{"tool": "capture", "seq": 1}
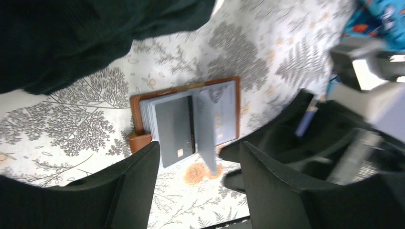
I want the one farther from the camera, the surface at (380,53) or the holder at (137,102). The holder at (137,102)
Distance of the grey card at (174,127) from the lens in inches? 10.5 inches
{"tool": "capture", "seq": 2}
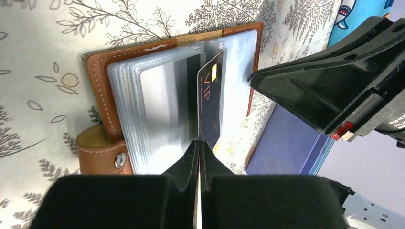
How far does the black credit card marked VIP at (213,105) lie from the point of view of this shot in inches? 6.2 inches
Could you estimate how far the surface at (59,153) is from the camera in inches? 4.5 inches
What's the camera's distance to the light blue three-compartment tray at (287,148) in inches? 11.4 inches
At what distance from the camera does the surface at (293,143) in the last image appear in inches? 11.2 inches
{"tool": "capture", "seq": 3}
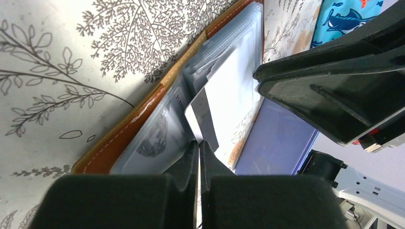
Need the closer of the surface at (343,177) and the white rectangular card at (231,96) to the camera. The white rectangular card at (231,96)
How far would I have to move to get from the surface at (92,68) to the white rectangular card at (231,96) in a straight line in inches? 3.9 inches
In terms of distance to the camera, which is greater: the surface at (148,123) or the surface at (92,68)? The surface at (148,123)
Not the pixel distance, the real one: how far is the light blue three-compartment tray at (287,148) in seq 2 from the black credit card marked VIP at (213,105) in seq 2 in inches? 7.1 inches
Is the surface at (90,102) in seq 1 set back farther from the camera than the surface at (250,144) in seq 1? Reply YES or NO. YES
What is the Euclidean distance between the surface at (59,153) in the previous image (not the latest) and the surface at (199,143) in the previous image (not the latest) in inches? 3.2 inches
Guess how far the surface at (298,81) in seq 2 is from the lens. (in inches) 6.9 inches
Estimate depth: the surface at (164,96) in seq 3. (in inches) 4.2 inches
